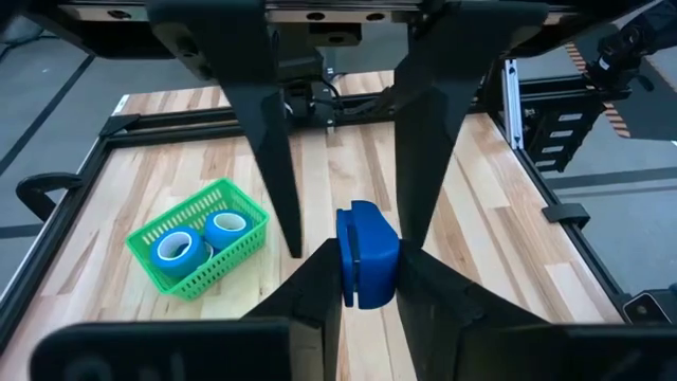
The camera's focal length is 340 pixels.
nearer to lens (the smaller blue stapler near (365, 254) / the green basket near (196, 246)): The smaller blue stapler.
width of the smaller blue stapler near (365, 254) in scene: 1.6 centimeters.
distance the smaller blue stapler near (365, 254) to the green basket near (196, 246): 38.9 centimeters.
